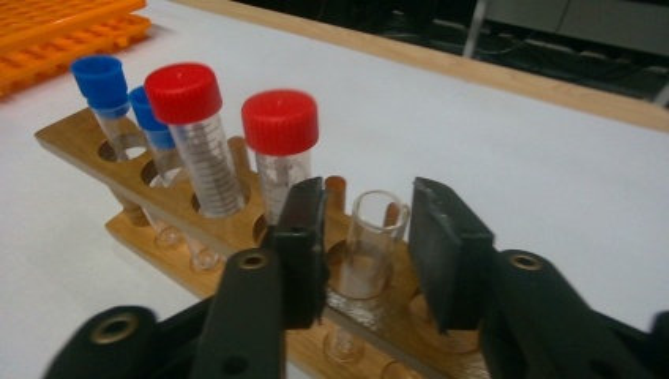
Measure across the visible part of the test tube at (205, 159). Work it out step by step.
True span: about 5.2 cm
Endpoints: (174, 65), (224, 215)
Apparent span = sqrt((224 - 174)^2 + (215 - 65)^2) = 158 px
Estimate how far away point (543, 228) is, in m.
0.23
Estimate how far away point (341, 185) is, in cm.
14.8
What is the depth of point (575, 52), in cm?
178.4
